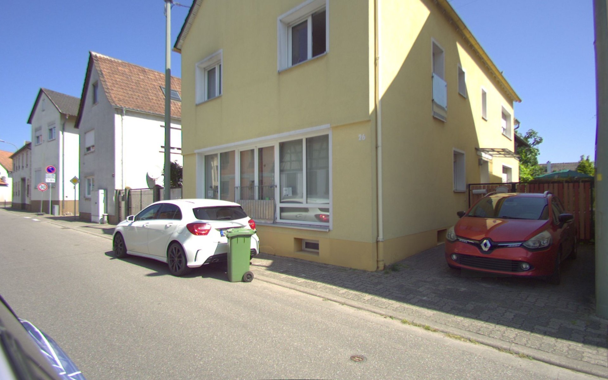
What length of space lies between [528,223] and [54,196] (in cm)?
3054

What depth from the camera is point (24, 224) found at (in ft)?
55.8

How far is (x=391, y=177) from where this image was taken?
652 cm

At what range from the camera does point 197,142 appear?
10.3 meters

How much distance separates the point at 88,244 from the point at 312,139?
25.8 feet

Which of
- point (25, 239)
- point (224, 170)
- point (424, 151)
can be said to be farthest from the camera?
point (25, 239)

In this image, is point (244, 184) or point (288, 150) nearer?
point (288, 150)

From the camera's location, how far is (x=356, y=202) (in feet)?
20.5

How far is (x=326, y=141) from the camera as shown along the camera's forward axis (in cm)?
736

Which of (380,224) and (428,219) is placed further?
(428,219)

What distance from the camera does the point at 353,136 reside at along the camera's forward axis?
6.31 meters

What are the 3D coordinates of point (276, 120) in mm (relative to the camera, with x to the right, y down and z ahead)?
(-550, -1631, 7750)

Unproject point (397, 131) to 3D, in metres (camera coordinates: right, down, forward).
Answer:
(2.12, -1.20, 6.79)

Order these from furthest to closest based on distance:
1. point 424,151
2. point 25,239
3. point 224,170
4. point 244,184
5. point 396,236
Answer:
point 25,239
point 224,170
point 244,184
point 424,151
point 396,236

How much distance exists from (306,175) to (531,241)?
4.42m

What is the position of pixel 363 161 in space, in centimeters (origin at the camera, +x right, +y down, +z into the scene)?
(125, -51, 613)

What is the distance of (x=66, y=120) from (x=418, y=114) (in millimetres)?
27621

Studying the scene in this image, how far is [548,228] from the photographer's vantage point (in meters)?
4.94

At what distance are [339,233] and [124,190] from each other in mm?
12555

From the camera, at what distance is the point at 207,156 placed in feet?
35.3

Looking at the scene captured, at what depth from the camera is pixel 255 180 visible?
8768mm

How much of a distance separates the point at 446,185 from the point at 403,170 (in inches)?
110

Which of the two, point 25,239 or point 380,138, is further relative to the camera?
point 25,239
